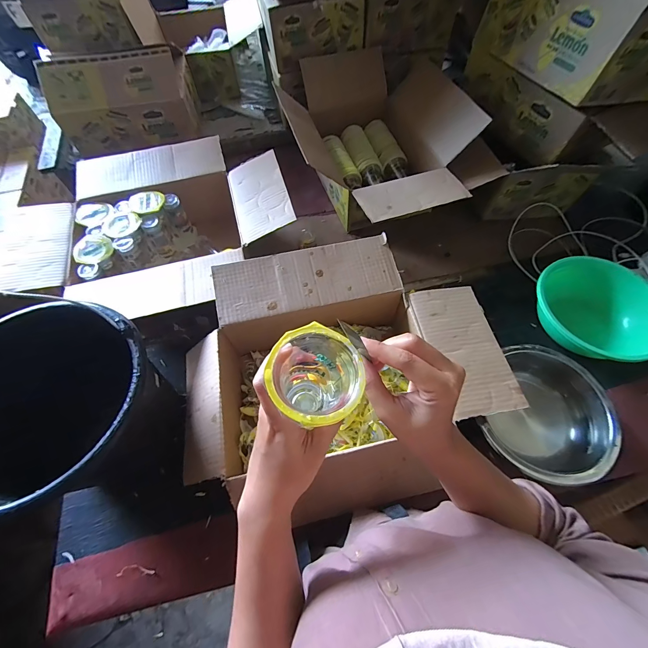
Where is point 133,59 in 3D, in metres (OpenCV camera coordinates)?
(-0.479, -0.665, 0.778)

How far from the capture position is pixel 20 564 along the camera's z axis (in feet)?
3.10

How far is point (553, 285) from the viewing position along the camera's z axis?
2.177 ft

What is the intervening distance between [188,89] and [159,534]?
1.11 metres

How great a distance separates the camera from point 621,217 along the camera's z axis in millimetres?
806

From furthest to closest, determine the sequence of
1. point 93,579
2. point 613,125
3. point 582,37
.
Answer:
point 613,125, point 582,37, point 93,579

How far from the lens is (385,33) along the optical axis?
791 mm

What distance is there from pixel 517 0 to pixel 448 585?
960 millimetres

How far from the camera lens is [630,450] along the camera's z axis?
558 mm

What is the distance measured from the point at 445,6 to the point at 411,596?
1.18 meters

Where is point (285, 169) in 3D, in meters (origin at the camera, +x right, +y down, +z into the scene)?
(-0.112, -0.453, 0.905)

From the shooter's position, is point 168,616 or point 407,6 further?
point 168,616

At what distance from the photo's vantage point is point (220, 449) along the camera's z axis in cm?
44.5

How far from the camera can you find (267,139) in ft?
3.11

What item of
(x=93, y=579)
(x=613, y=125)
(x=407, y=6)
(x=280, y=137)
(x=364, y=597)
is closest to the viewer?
(x=364, y=597)

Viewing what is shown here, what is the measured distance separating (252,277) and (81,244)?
38.1 cm

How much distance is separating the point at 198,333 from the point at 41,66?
781 mm

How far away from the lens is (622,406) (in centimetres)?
59.4

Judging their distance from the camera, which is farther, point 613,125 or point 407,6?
point 407,6

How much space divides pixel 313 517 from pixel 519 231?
2.511ft

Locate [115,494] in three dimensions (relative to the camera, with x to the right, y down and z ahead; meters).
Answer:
(-0.360, 0.295, 0.534)

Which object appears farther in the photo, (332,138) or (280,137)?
(280,137)

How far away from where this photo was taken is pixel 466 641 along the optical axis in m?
0.17
